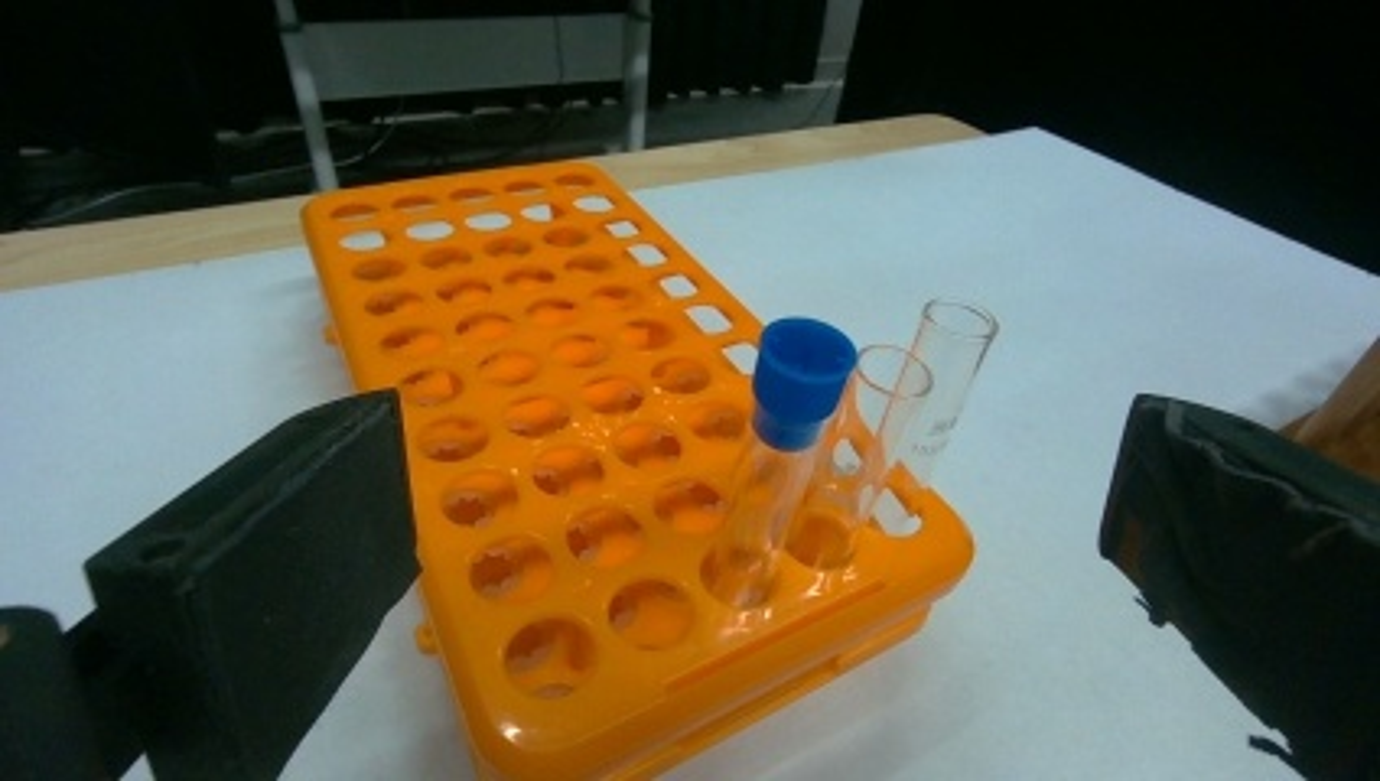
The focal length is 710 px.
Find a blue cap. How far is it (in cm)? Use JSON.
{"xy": [808, 356], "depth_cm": 12.0}
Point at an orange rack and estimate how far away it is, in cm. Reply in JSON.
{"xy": [558, 340], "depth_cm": 22.0}
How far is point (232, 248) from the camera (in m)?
0.350
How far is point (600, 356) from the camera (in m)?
0.220
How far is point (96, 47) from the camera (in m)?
1.307
